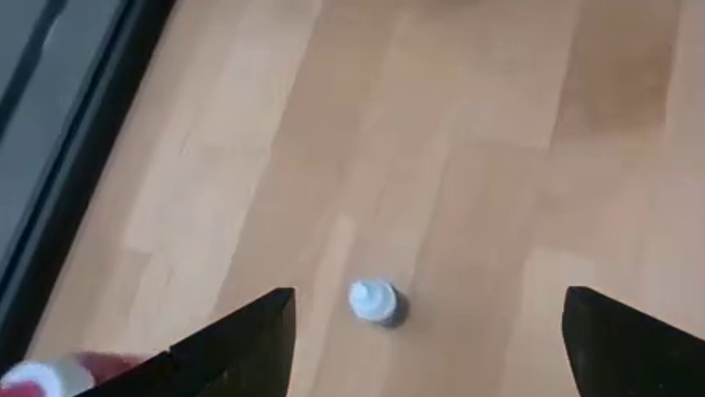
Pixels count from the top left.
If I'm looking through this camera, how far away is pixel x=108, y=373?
18.0cm
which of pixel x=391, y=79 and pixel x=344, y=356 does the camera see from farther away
pixel x=391, y=79
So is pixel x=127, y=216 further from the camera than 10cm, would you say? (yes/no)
yes
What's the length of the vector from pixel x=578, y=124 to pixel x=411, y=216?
9.1cm
